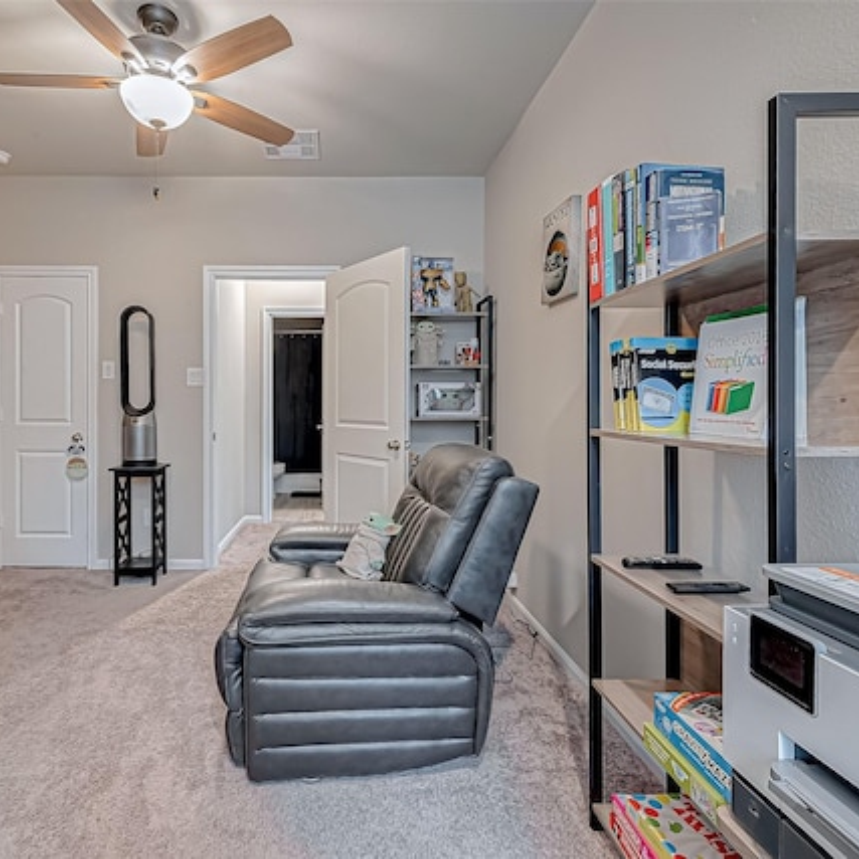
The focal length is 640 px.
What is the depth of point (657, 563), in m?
1.58
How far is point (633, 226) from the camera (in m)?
1.50
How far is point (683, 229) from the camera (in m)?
1.42
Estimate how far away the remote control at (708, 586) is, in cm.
136.0
